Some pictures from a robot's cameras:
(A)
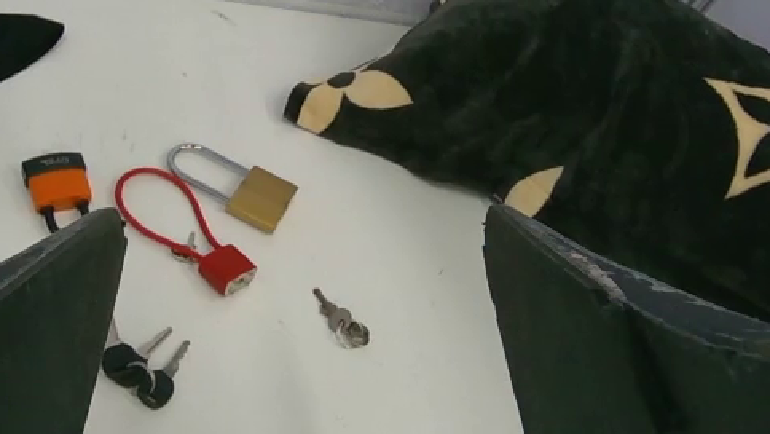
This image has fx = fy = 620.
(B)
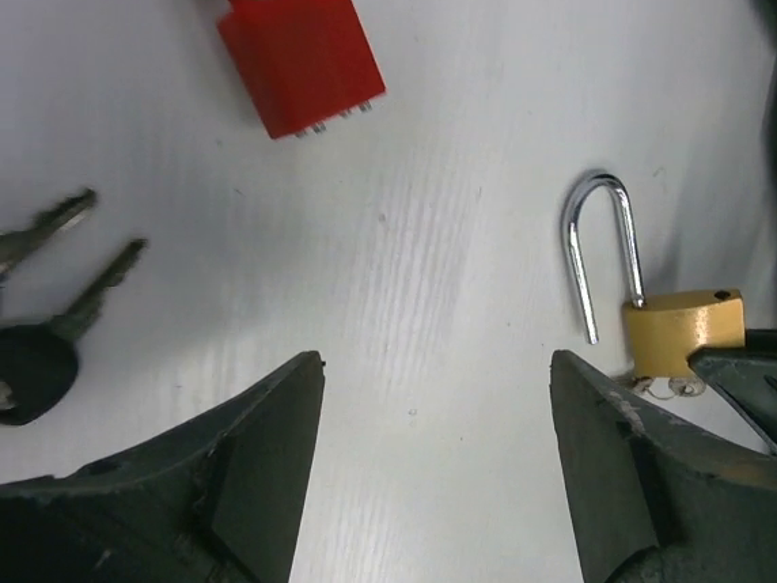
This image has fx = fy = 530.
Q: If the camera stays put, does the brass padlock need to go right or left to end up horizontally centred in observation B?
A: left
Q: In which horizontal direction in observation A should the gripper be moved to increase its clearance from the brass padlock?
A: right
